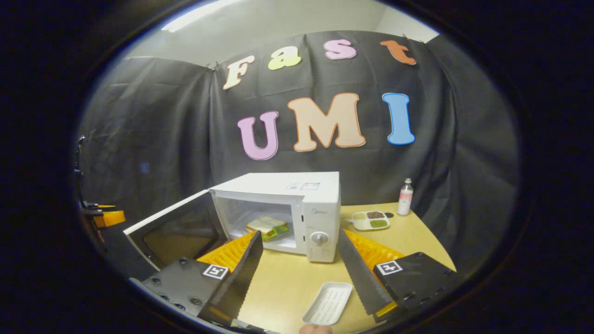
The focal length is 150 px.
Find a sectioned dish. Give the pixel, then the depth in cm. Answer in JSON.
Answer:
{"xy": [370, 220], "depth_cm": 54.7}

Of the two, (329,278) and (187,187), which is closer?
(329,278)

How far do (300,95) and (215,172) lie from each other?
828 mm

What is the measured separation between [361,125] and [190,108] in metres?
1.134

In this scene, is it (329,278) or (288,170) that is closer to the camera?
(329,278)

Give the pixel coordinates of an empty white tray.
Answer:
(328, 303)

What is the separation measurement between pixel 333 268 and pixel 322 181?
12.22 inches

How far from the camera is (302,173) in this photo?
1.904 ft

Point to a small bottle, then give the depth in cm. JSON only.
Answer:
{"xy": [405, 197], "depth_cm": 50.5}

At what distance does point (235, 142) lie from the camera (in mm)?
856

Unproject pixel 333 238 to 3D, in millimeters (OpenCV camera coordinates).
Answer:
(86, 186, 314)

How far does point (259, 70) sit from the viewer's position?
704mm

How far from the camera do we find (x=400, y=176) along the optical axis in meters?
0.633

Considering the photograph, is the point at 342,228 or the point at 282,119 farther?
the point at 282,119

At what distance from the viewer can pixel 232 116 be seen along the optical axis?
32.37 inches

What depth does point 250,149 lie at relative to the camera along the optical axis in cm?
84.4

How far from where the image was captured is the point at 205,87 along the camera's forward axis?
810mm

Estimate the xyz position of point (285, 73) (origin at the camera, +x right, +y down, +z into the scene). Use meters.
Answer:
(-0.071, -0.620, 0.674)

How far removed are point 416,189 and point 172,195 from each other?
154.0 cm

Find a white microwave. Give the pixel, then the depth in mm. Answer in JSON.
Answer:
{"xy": [320, 204], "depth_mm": 304}

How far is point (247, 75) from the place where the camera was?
731 mm
